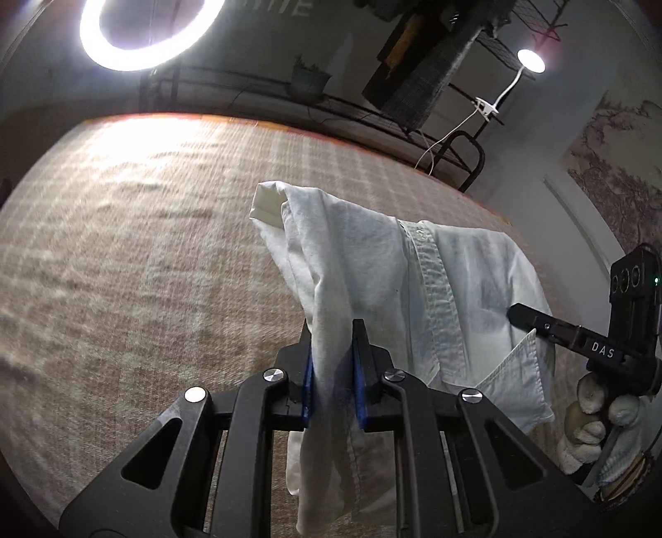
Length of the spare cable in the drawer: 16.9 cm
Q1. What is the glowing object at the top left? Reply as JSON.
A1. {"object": "ring light"}

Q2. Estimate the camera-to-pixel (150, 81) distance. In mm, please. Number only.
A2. 568

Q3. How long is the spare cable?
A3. The spare cable is 16.9 cm long.

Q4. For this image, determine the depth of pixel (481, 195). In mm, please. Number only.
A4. 1352

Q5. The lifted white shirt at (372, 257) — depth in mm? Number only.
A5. 152

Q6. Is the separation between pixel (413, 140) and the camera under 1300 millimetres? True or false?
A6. True.

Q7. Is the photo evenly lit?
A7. No, there is a bright patch at the upper left while other areas are dimmer.

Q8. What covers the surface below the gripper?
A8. It is covered with a beige checked cloth.

